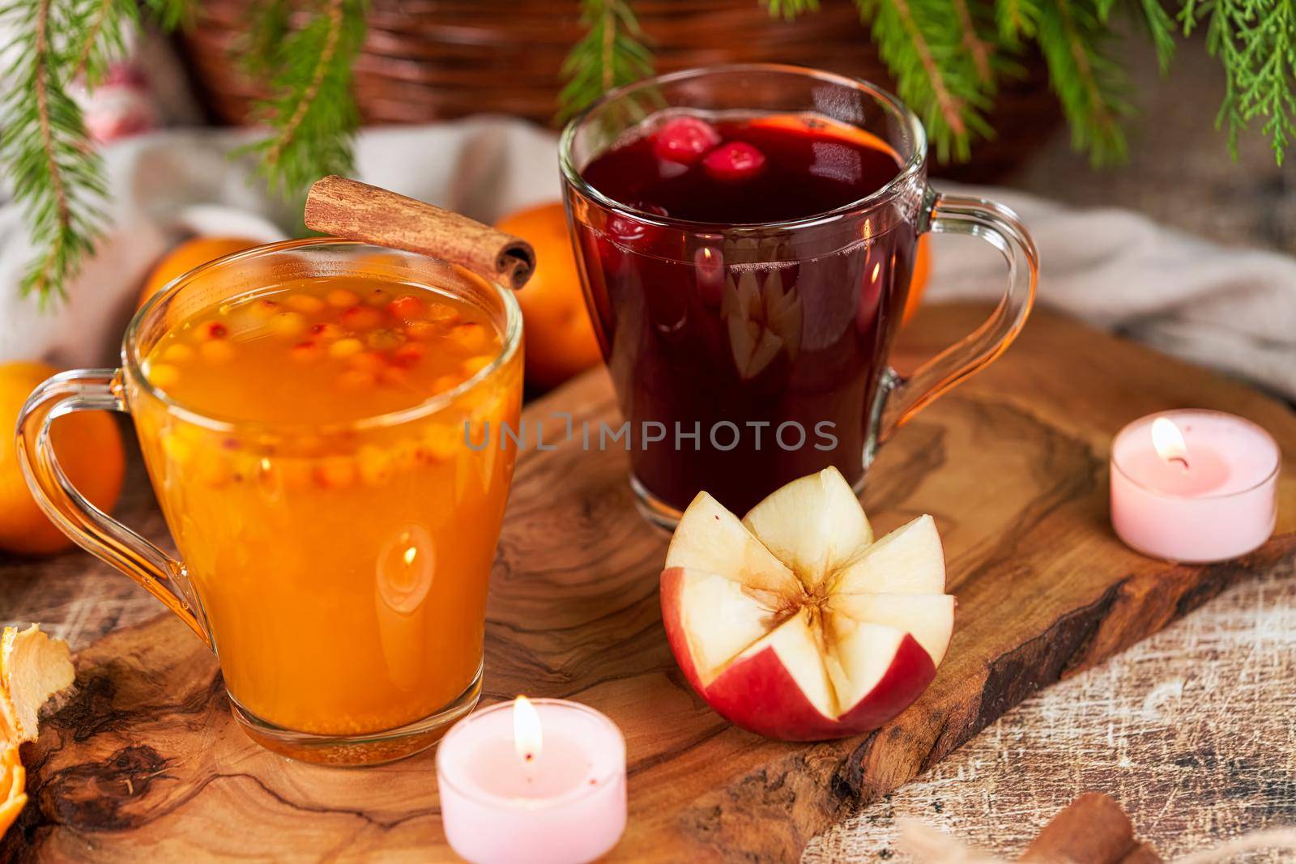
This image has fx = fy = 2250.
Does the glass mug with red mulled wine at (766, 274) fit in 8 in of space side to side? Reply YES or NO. YES
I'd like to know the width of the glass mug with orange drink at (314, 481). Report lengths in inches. Looks like 4.2 in.
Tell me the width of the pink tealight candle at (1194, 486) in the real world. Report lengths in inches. Maybe 1.5 in.
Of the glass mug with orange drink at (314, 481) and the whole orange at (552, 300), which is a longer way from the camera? Looks like the whole orange.
